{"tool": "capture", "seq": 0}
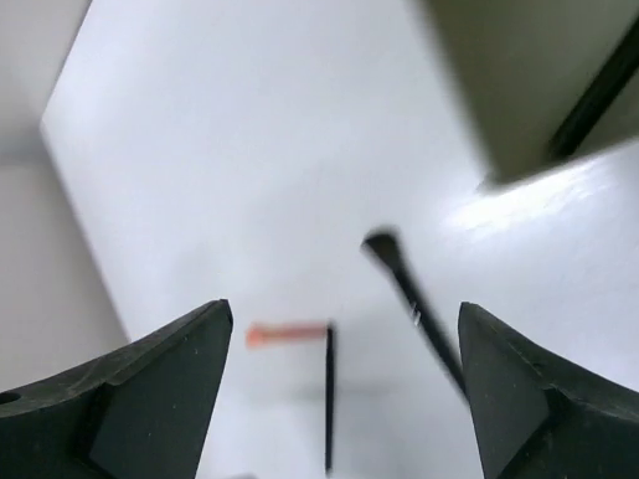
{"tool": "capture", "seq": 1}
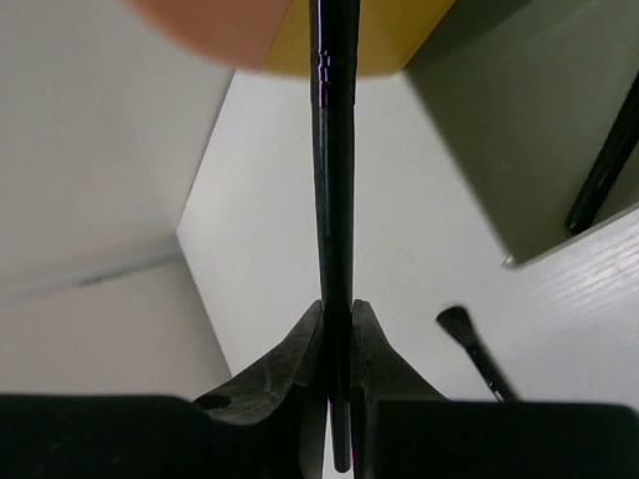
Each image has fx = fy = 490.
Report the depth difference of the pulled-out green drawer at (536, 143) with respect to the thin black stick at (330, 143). 5.2 inches
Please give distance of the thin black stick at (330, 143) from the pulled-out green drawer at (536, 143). 6.6 inches
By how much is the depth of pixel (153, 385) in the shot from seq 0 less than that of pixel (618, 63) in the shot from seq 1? 4.7 inches
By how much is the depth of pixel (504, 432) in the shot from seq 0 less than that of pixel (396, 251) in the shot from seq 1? 12.7 inches
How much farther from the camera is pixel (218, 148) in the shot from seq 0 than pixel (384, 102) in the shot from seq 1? 2.9 inches
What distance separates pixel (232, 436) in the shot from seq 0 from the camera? 24.4 inches
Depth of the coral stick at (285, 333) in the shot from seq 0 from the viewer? 18.7 inches
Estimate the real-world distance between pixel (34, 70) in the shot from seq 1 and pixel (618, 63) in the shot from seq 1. 19.7 inches
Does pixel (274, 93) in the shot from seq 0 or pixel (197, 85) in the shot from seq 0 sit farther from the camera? pixel (197, 85) in the shot from seq 0
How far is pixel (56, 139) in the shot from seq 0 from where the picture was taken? 29.8 inches
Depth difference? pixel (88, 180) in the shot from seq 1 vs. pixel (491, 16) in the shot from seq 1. 17.4 inches
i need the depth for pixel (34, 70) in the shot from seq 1 19.3 inches
